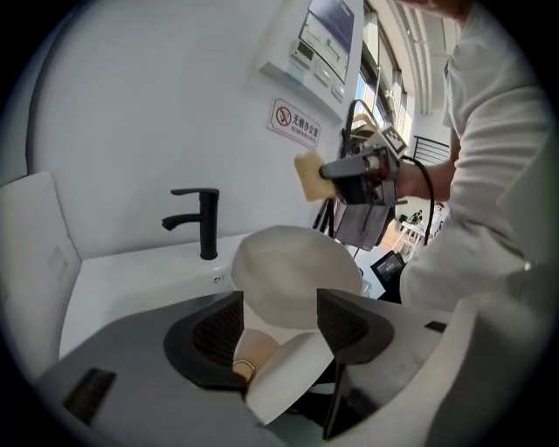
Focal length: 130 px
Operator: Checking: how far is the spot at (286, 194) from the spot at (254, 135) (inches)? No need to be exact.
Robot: 10 inches
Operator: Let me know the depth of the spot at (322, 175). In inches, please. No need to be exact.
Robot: 8 inches
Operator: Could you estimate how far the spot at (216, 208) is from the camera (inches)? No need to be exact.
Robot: 11 inches
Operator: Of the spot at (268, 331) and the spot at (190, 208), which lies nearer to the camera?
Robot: the spot at (268, 331)
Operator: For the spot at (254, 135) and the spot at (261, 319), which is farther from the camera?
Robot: the spot at (254, 135)
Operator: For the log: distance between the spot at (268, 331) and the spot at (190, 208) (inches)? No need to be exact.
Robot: 14 inches
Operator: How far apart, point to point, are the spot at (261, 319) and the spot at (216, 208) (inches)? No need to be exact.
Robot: 10 inches
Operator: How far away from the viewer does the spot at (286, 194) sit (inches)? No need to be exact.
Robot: 21 inches
